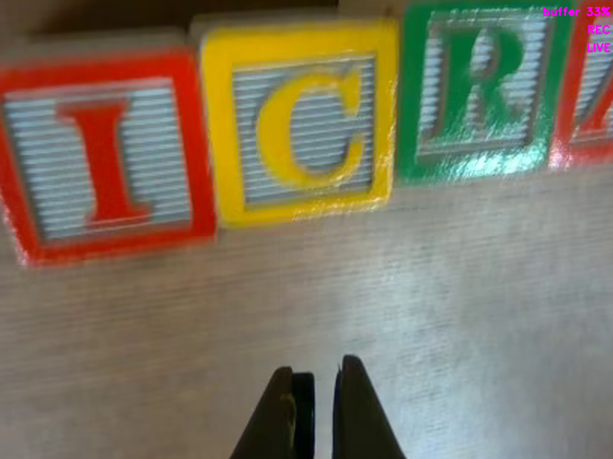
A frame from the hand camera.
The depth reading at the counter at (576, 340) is 166 mm.
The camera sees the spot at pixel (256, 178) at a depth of 79 mm.
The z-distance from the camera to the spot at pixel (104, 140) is 70 mm.
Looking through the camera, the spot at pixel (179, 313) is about 121 mm away.
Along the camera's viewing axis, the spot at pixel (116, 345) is 120 mm out.
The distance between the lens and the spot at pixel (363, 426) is 72 mm.
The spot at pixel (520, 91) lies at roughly 82 mm from the camera.
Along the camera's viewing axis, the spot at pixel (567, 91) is 85 mm out.
